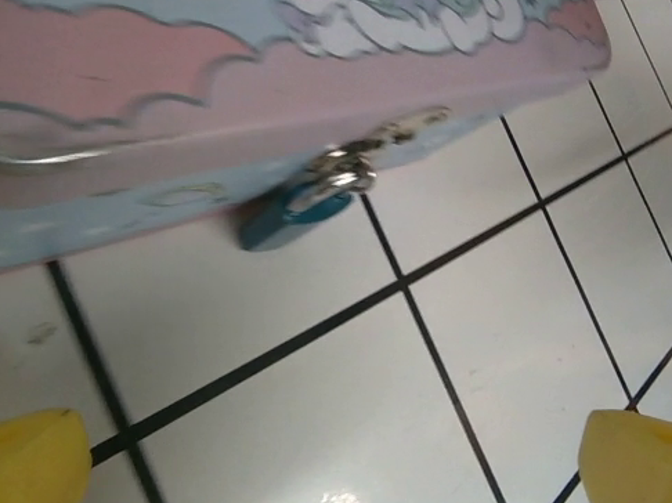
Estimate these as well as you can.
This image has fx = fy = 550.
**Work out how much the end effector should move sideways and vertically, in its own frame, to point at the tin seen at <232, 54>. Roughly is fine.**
2cm left / 6cm up

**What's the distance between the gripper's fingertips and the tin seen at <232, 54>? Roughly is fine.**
6cm

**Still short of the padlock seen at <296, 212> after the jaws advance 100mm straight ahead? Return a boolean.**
false

